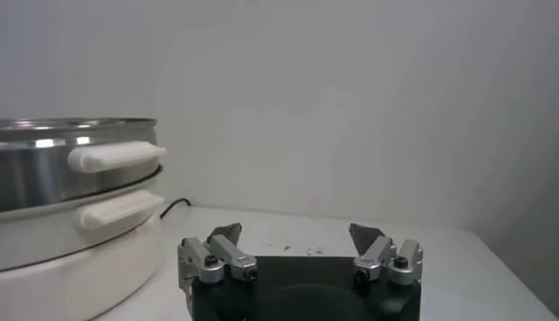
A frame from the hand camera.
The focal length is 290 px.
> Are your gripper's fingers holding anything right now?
No, they're empty.
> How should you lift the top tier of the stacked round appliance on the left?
Keep it level, by its side handles.
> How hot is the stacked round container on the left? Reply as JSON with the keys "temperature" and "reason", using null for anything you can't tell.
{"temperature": null, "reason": "A photo can't show how hot it is."}
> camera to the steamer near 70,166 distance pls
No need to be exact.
28 cm
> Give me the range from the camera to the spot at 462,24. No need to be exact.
51 cm
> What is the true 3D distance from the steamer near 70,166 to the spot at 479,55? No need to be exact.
64 cm
